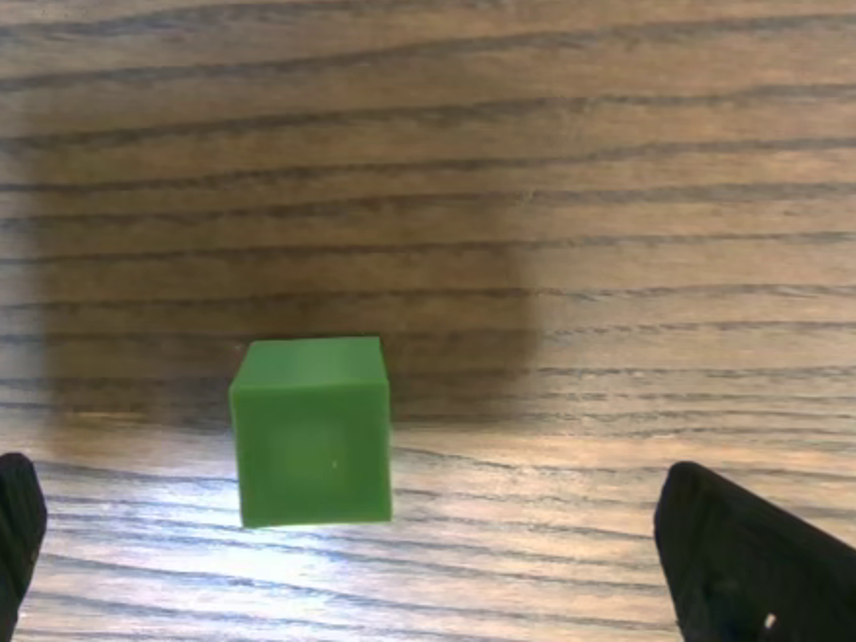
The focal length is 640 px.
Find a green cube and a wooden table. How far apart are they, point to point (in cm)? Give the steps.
Green cube: at (310, 428), depth ≈ 10.5 cm
Wooden table: at (660, 174), depth ≈ 12.7 cm
Offset in the image plane ≈ 8.3 cm
Depth offset = 12.7 - 10.5 = 2.2 cm
Straight-line distance = √(offset in the image plane² + depth offset²) = √(8.3² + 2.2²) = 8.6 cm
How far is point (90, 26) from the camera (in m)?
0.120
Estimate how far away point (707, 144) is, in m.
0.126
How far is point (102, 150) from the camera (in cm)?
12.4
